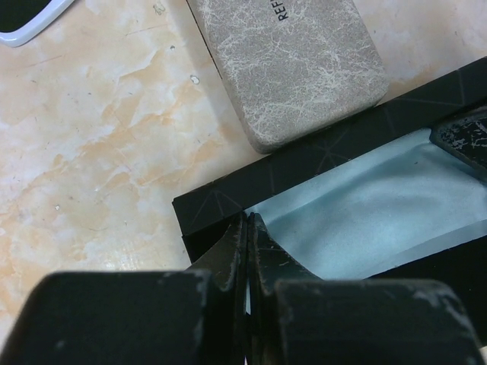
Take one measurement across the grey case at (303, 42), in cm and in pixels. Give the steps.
Physical size ≈ 6.5 cm
Endpoints: (222, 79), (359, 17)
Apparent size = √((359 − 222)² + (79 − 17)²) = 150 px
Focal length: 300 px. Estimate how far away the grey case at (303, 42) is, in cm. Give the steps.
Distance = focal length × physical size / apparent size = 300 × 6.5 / 150 = 13.0 cm
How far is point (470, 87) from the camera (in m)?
0.13
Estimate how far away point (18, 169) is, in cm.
16.2
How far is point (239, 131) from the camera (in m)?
0.16
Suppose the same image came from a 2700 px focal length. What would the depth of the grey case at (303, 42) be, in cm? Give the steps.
Distance = focal length × physical size / apparent size = 2700 × 6.5 / 150 = 117.0 cm
